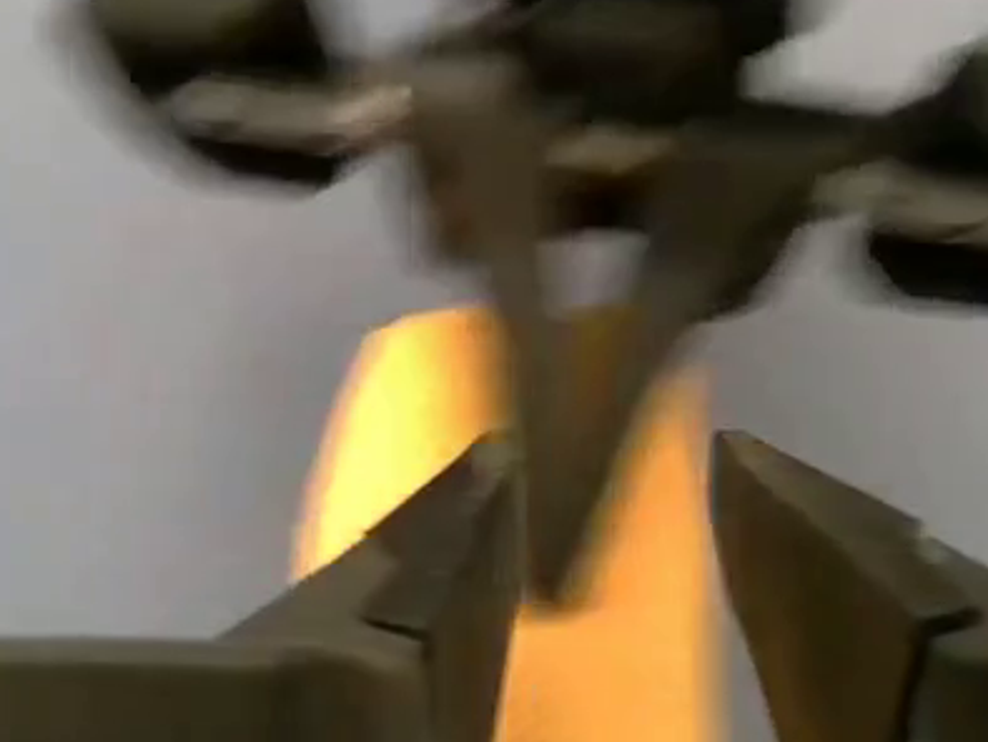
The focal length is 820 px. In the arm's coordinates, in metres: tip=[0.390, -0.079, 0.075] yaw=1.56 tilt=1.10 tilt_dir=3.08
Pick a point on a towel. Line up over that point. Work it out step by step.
Towel: at (595, 637)
Going straight down, the gripper lands at: (588, 574)
Error right in the picture ≈ 0.002 m
Error up in the picture ≈ -0.007 m
Picture right, in the arm's axes = (cos(yaw), sin(yaw)) = (cos(1.56), sin(1.56)) = (0.011, 1.000)
Picture up, in the arm's axes = (-sin(yaw), cos(yaw)) = (-1.000, 0.011)
Move = error right · picture right + error up · picture up = 0.002 · (0.011, 1.000) + (-0.007) · (-1.000, 0.011) = (0.007, 0.002) m
Goal = tip + move = (0.390, -0.079) + (0.007, 0.002) = (0.397, -0.077) m
Distance to move = √(0.007² + 0.002²) = 0.007 m
Lined up to begin with (within 0.02 m)? 0.007 < 0.02, so yes
